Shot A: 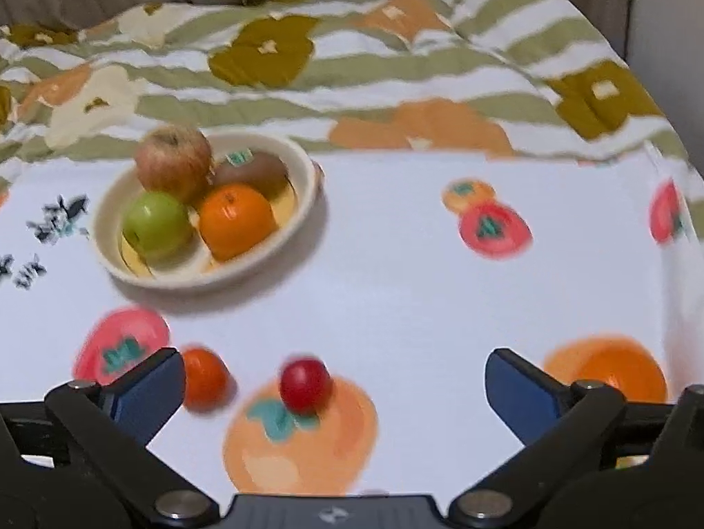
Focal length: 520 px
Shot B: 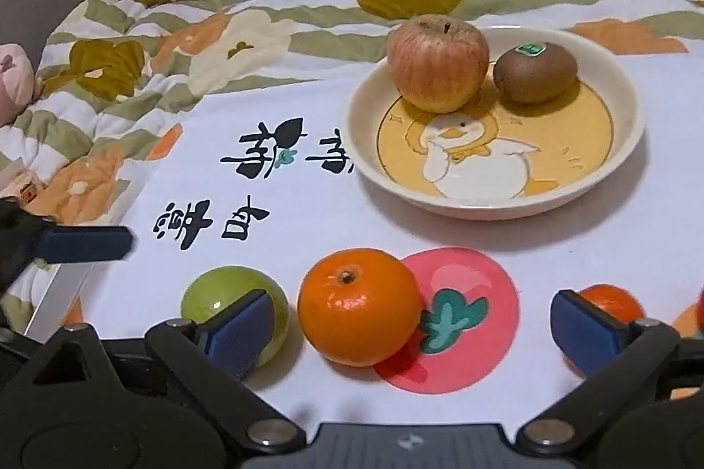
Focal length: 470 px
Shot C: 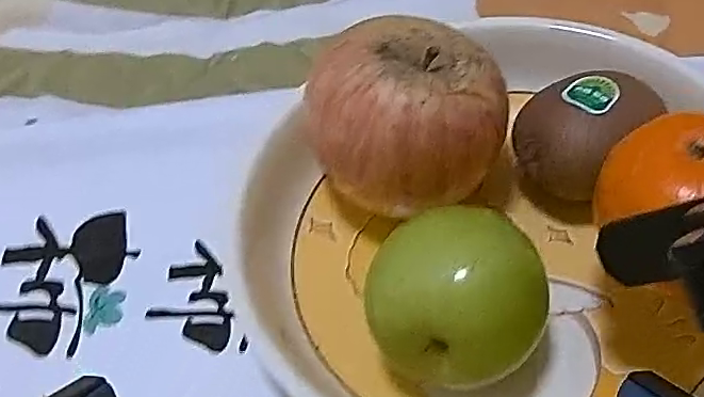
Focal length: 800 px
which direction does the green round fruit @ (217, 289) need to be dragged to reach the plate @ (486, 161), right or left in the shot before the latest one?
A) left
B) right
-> B)
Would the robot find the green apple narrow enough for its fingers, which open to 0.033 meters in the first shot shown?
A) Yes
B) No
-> B)
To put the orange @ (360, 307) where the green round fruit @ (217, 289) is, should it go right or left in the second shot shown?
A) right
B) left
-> B)
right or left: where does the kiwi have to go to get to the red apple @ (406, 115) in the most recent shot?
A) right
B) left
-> B)
